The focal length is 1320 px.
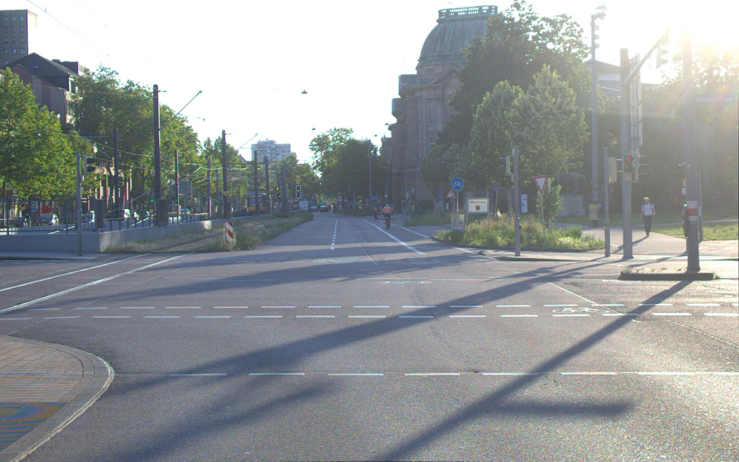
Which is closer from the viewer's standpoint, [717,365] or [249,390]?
[249,390]

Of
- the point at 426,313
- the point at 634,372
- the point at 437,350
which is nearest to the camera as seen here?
the point at 634,372

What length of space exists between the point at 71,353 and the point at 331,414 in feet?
15.6

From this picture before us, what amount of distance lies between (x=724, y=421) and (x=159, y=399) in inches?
172

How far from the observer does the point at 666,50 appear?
3505cm

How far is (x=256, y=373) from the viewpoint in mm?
12124

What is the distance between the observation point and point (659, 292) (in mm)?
22975

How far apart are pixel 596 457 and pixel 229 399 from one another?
11.5 feet

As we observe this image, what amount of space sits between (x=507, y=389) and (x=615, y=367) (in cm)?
195

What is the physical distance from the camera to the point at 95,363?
499 inches

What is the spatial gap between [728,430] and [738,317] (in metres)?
9.28

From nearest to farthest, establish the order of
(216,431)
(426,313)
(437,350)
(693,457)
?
1. (693,457)
2. (216,431)
3. (437,350)
4. (426,313)

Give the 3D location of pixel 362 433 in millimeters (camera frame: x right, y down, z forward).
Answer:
(-28, 1391, 8912)

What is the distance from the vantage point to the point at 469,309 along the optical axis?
19614mm

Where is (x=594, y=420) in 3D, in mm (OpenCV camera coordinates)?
(1636, 1384, 9469)

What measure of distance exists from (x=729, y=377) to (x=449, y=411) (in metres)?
3.31

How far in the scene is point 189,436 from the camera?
29.0ft

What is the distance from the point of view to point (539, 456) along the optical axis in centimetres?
809

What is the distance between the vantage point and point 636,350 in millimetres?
13860

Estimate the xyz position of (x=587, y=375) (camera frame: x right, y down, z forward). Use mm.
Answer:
(1999, 1341, 11952)

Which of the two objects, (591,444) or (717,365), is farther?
(717,365)

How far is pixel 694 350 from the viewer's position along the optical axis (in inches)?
553

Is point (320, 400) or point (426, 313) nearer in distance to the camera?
point (320, 400)
